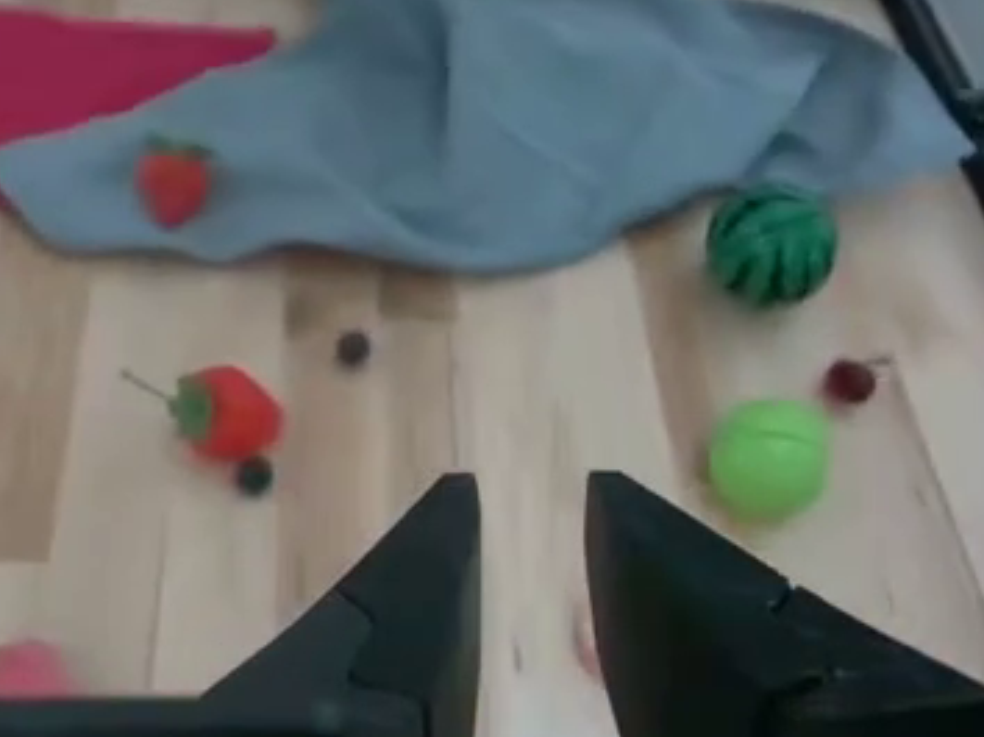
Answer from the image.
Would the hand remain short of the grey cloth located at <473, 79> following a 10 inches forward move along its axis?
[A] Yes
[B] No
A
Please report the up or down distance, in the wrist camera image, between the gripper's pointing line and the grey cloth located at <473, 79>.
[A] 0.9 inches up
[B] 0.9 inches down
A
